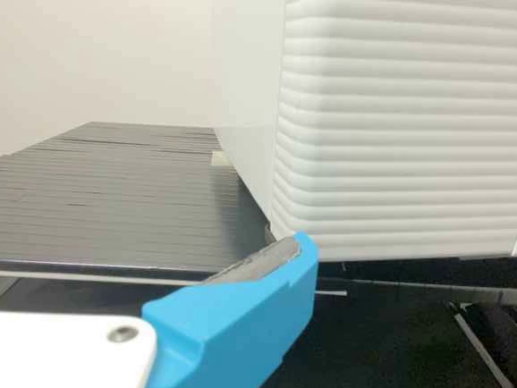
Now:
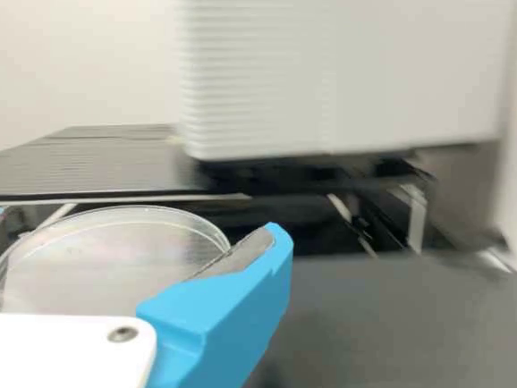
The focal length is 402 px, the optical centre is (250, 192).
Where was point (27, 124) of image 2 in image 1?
[41, 115]
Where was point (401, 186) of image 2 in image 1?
out of view
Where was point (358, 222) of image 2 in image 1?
hidden
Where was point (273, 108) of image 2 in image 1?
[442, 182]
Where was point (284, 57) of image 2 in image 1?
[482, 95]
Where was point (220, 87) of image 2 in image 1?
[358, 141]
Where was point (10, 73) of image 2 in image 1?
[25, 55]
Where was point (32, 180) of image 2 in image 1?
[29, 224]
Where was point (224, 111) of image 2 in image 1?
[358, 182]
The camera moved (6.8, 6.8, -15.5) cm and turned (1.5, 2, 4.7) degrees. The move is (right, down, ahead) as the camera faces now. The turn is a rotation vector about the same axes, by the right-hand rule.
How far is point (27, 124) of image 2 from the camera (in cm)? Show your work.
Match in image 1: (41, 115)
Lens distortion: small
Without the rotation = (41, 115) rotated by (-1.5, -2, -4.7) degrees = (18, 143)
Disparity in y = 143 - 124 = 19 px
Pixels from centre = 143 - 192 = -49 px
Depth = (focal length × move down - pixels from centre × move ahead) / disparity = (402 × 6.8 - (-49) × (-15.5)) / 19 = (2733.6 - 759.5) / 19 = 1974.1 / 19 = 103.9 cm
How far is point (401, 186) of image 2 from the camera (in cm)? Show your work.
Match in image 1: out of view, so can't triangulate
Depth ≈ 43.7 cm
